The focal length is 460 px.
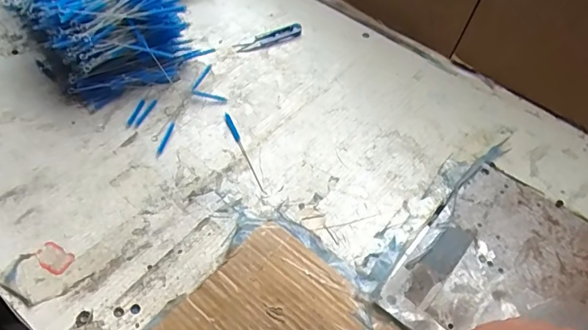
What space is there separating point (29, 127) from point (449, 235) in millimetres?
485

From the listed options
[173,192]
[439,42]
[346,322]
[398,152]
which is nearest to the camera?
[346,322]

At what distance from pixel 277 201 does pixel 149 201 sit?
136 mm

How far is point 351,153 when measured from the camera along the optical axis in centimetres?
54.5

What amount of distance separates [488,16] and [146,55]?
45.9 centimetres

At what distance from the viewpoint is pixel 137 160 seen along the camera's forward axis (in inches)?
20.16

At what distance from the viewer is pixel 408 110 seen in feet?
1.984

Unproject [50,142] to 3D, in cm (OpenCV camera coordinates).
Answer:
(-27.9, -2.6, 52.1)

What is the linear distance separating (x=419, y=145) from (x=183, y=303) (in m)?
0.332

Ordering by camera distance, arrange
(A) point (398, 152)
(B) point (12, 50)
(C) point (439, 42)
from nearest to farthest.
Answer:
(A) point (398, 152) < (B) point (12, 50) < (C) point (439, 42)

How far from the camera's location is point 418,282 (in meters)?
0.436

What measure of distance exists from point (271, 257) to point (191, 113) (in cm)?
22.2

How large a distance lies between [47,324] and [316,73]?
1.420 ft

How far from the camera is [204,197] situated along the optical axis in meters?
0.490

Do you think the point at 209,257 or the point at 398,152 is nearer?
the point at 209,257

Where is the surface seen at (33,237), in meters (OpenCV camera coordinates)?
(-0.257, 0.072, 0.446)

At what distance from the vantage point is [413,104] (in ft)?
2.010

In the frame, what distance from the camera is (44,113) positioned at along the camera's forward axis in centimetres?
54.5

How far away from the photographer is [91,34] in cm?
51.5

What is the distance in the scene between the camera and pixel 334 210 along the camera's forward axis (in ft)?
1.619

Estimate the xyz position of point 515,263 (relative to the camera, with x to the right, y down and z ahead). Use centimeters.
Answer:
(22.1, 9.8, 45.6)

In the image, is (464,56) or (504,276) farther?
(464,56)

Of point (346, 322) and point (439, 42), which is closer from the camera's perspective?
point (346, 322)
